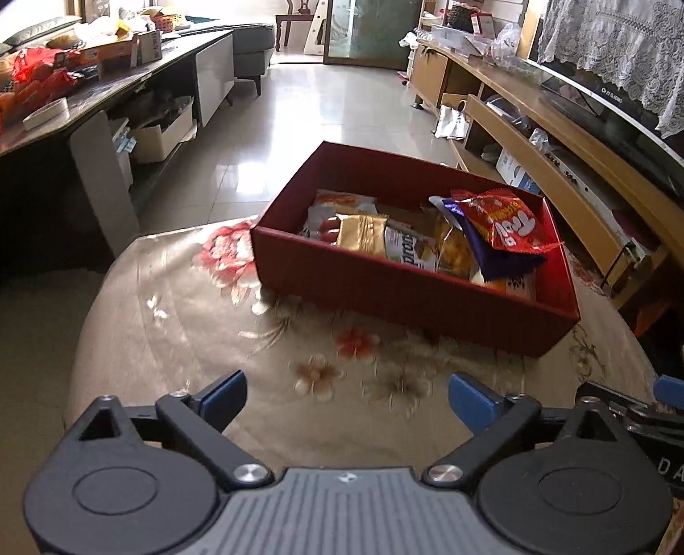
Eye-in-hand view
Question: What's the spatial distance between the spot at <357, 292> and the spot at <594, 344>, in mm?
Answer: Approx. 272 mm.

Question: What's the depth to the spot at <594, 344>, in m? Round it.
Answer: Approx. 0.28 m.

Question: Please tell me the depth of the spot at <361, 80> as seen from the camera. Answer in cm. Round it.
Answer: Approx. 188 cm.

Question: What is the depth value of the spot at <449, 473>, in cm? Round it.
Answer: Approx. 6 cm.

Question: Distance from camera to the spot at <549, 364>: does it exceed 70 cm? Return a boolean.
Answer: False

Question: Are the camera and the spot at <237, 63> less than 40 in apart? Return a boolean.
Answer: False

